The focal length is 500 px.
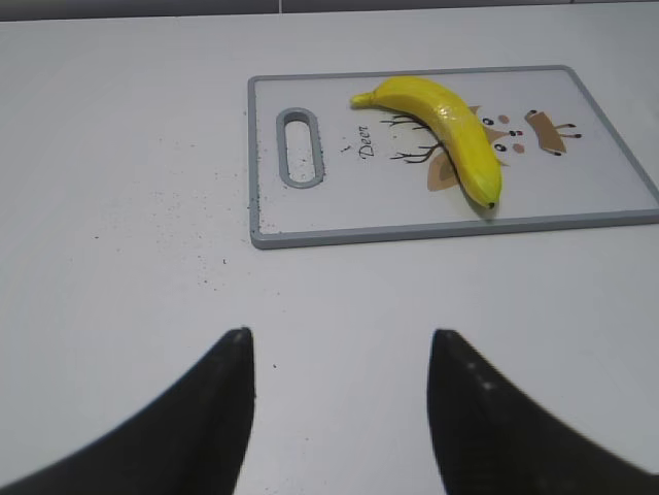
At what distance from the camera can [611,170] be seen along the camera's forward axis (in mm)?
452

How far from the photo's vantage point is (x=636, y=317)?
0.36 m

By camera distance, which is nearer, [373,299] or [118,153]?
[373,299]

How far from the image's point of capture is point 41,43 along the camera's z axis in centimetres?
58.3

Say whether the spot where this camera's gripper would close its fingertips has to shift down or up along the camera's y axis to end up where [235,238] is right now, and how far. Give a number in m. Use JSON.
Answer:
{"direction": "up", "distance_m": 0.028}

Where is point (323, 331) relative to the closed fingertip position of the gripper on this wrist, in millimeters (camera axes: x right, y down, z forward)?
(-8, 37, 235)

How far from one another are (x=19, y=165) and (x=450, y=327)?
1.300 feet

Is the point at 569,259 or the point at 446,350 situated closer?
the point at 446,350

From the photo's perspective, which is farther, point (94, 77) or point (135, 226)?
point (94, 77)

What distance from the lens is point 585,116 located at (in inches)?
19.64

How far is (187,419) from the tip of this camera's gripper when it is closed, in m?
0.05

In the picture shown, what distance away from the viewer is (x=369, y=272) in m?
0.39

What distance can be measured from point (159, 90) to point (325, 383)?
1.184ft

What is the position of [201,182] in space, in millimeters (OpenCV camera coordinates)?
(-115, -45, 446)

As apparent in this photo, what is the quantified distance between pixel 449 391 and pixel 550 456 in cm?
3.2

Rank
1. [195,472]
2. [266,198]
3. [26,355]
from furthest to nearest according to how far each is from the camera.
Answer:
[266,198]
[26,355]
[195,472]

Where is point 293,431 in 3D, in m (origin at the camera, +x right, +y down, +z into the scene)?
(-0.023, 0.122, 0.312)

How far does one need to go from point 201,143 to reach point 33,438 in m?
0.27

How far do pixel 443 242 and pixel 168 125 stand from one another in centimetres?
28.5

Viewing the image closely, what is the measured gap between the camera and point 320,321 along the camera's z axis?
360 millimetres

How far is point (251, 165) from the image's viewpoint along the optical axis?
45.4cm

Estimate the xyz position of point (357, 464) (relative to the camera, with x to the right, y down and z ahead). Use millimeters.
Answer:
(15, 137, 300)

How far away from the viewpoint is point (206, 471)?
0.271 feet

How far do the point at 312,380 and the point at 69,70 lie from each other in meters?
0.44

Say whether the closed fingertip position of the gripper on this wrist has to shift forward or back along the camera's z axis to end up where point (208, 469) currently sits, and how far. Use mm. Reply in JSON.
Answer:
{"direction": "back", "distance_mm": 36}

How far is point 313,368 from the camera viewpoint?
337mm

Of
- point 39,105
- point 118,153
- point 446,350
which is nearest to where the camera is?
point 446,350
